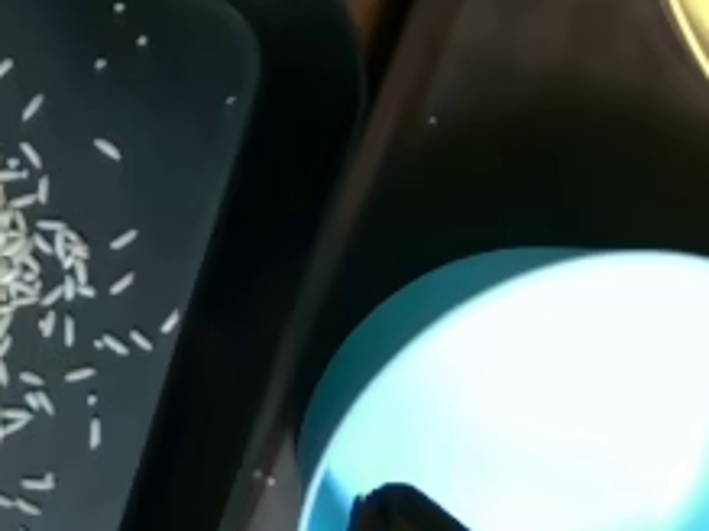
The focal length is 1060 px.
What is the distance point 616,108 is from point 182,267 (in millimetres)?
102

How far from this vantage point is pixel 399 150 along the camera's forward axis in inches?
9.31

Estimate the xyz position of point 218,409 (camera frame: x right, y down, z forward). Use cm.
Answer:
(-3.0, 3.1, 23.3)

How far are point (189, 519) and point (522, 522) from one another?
7.7cm

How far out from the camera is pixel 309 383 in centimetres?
24.5

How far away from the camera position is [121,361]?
231mm

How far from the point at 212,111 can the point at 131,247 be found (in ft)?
0.11

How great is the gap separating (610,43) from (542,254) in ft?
0.17

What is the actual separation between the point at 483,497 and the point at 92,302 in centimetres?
9.9

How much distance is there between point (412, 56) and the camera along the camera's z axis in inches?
9.11

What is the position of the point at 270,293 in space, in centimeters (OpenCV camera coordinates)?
(-1.8, 0.6, 22.2)

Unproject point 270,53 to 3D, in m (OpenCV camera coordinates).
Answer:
(-0.018, -0.044, 0.220)

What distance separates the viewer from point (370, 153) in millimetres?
235

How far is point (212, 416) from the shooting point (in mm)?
234

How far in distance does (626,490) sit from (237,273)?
104 millimetres

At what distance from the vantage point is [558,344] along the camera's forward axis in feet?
0.81

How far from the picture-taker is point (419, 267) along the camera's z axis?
246 millimetres

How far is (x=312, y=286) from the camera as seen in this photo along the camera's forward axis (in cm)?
21.8
